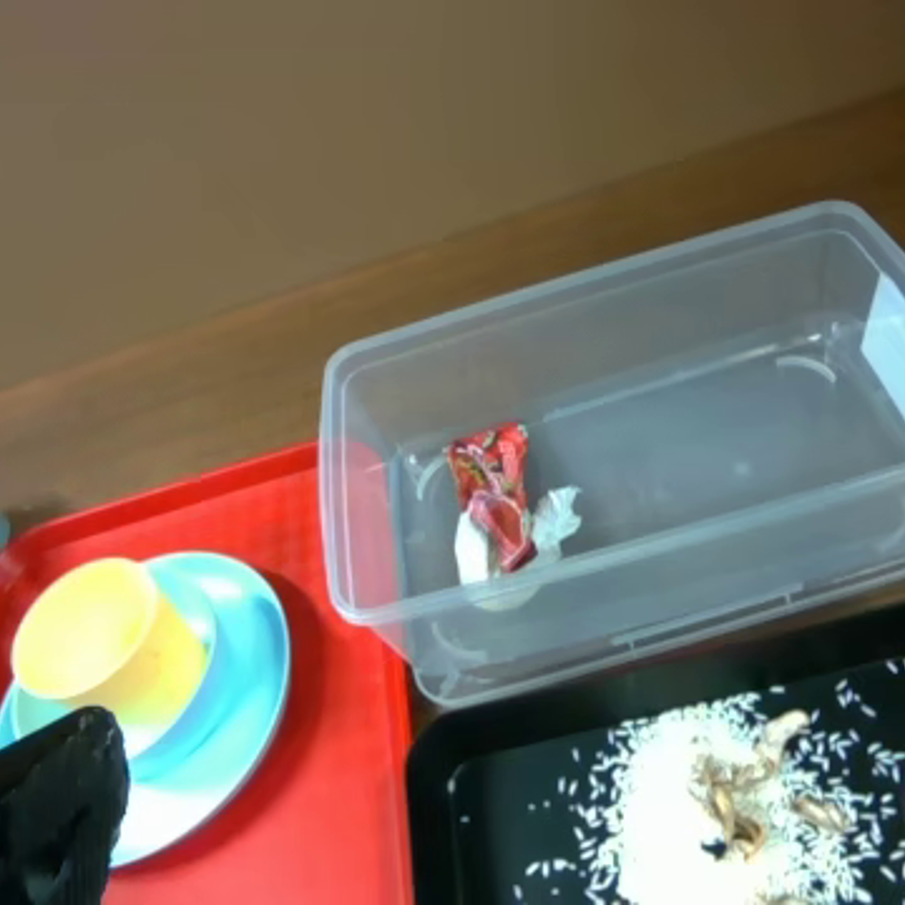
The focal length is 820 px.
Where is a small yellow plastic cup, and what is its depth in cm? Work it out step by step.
Position in the image: (106, 652)
Edges: (28, 610), (205, 668)
Span in the image = √((205 − 28)² + (668 − 610)²) = 186 px
Physical span ≈ 9.4 cm
Depth = focal length × physical span / span in the image = 820 × 9.4 / 186 = 41.4 cm
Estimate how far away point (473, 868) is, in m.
0.38
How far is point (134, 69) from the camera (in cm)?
54.6
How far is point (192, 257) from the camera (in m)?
0.66
